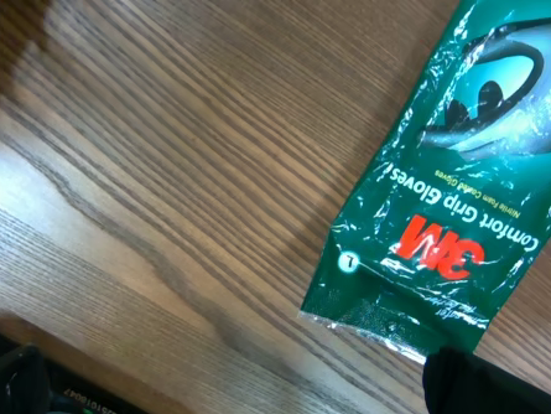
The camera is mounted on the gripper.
tool-frame planar gripper move to the glossy green glove packet at pixel (520,105)	Right 0.165 m / up 0.032 m
forward reach from fingertips to the glossy green glove packet at pixel (520,105)	0.172 m
